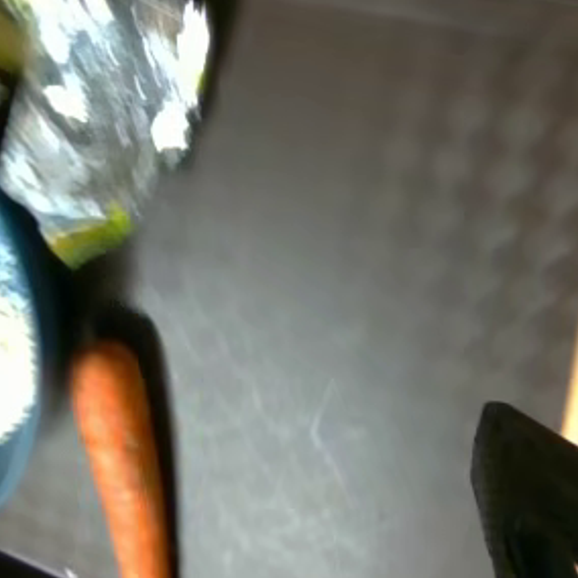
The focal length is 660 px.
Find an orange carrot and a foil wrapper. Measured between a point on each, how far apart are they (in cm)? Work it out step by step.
Orange carrot: at (110, 406), depth: about 25.0 cm
Foil wrapper: at (106, 102), depth: about 23.1 cm
Offset in the image plane: about 11.1 cm
Depth offset = 25.0 - 23.1 = 1.9 cm
Distance = sqrt(offset in the image plane^2 + depth offset^2) = sqrt(11.1^2 + 1.9^2) = 11.3 cm
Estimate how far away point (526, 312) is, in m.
0.22
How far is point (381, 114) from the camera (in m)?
0.22
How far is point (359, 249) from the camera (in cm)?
23.2
